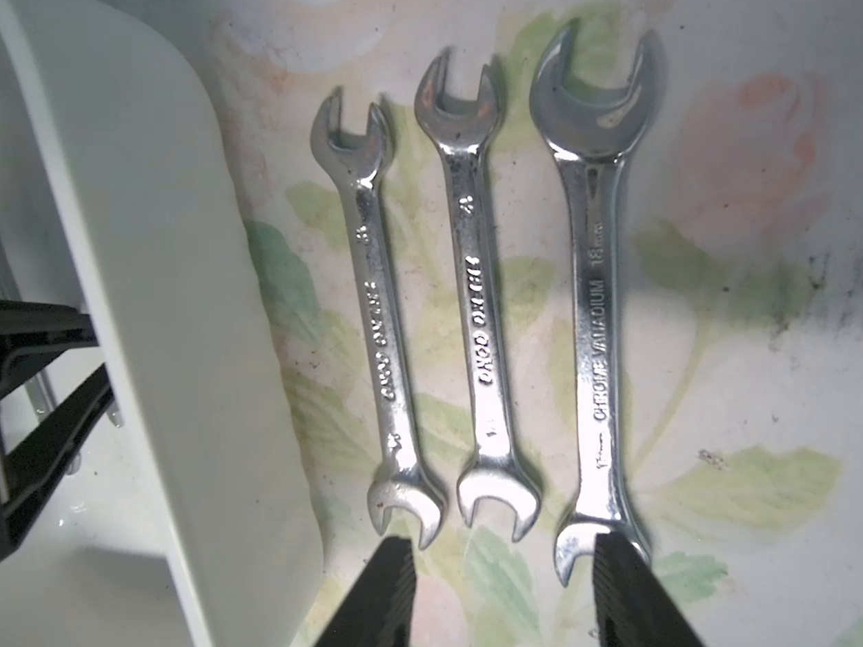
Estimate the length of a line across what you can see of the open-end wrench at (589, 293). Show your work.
Actual size: about 14.1 cm
Edge pixels: (585, 553), (593, 101)
Apparent size = sqrt((593 - 585)^2 + (553 - 101)^2) = 452 px
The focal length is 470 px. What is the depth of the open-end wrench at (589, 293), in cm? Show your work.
Depth = focal length * actual size / apparent size = 470 * 14.1 / 452 = 14.7 cm
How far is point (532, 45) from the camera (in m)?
0.14
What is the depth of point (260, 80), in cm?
15.9
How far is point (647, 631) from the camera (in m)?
0.07
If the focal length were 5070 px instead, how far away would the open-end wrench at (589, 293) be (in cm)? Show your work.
Depth = focal length * actual size / apparent size = 5070 * 14.1 / 452 = 158.2 cm
